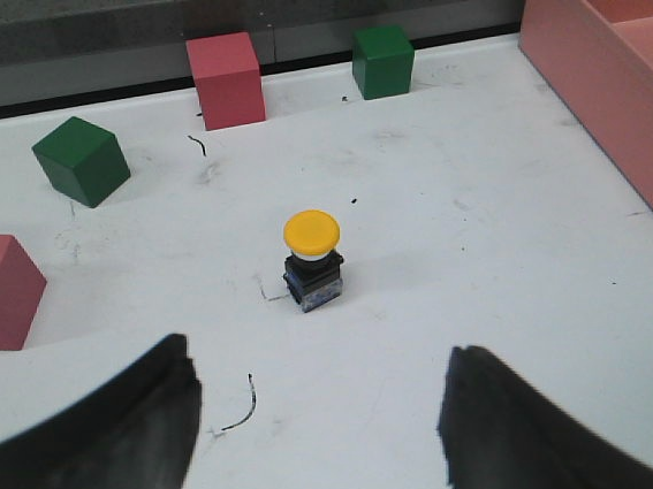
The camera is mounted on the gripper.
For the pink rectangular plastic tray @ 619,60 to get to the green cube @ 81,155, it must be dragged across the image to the left.
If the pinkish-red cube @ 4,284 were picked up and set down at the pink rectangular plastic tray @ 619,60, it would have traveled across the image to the right.
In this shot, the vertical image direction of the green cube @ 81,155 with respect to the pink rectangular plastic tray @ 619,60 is down.
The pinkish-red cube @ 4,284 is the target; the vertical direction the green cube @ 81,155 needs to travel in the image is down.
